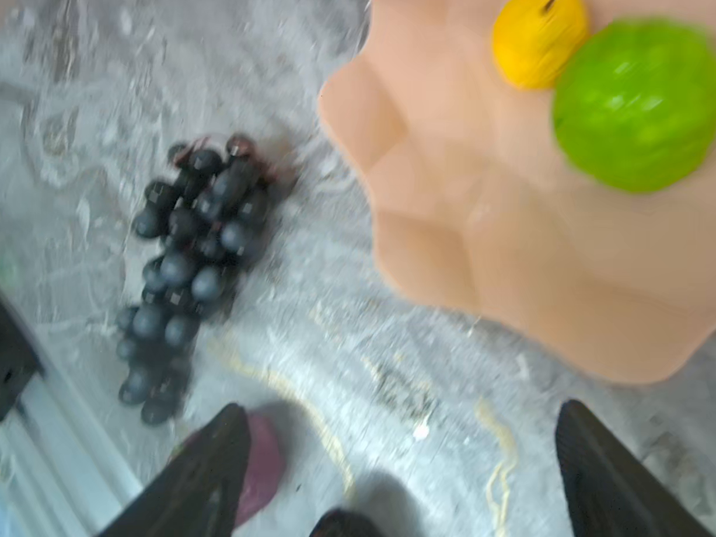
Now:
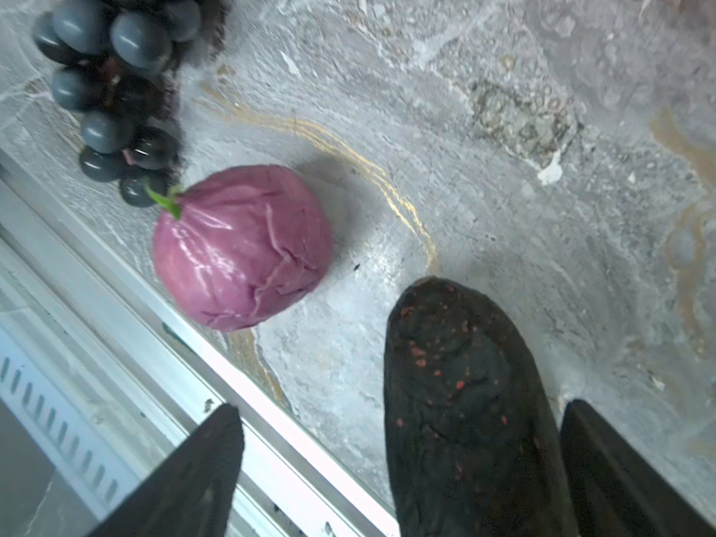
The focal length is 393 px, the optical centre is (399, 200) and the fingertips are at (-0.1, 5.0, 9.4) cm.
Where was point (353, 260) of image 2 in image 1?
[296, 482]
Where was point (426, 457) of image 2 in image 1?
out of view
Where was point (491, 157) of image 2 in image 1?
[387, 416]
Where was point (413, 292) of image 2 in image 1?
[326, 518]
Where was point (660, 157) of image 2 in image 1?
[481, 429]
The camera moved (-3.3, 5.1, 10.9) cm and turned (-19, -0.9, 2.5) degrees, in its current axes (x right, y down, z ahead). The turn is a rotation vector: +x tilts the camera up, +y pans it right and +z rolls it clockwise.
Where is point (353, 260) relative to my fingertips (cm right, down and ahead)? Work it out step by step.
In image 1: (296, 482)
Lens distortion: small, but non-square pixels can throw off triangulation
Depth ≈ 16.2 cm
Right of the camera ≈ -1.9 cm
Down from the camera ≈ 2.3 cm
Offset = (right, down, depth) − fingertips = (-1.9, 2.3, 16.2) − (-0.1, 5.0, 9.4) = (-1.8, -2.7, 6.8) cm
Between the fingers? no
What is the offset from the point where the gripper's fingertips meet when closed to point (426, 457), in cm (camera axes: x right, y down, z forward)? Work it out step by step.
In image 1: out of view, so can't triangulate
Depth ≈ 10.3 cm
Right of the camera ≈ 0.7 cm
Down from the camera ≈ 6.3 cm
Offset = (right, down, depth) − fingertips = (0.7, 6.3, 10.3) − (-0.1, 5.0, 9.4) = (0.8, 1.3, 0.9) cm
Between the fingers? maybe
